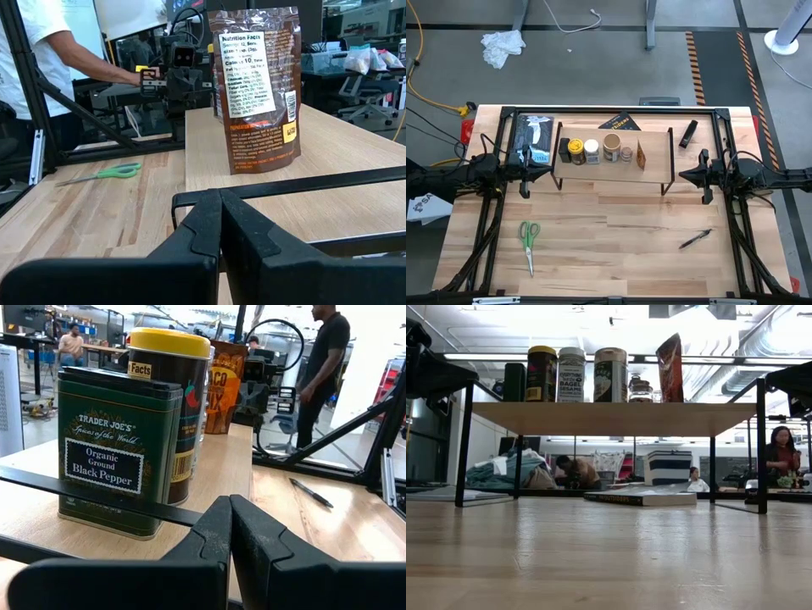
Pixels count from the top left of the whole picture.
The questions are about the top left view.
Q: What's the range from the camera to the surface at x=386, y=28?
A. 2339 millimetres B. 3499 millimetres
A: B
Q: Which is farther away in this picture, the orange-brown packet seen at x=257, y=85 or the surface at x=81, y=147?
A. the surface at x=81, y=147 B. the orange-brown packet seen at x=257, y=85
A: A
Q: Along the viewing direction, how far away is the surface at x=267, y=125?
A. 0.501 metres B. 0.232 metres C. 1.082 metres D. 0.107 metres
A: B
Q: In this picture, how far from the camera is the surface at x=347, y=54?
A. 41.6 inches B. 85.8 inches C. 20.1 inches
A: B
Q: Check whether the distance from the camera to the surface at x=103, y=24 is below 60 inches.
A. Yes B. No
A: B
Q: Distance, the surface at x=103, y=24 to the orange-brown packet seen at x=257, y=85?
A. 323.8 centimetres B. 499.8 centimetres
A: A
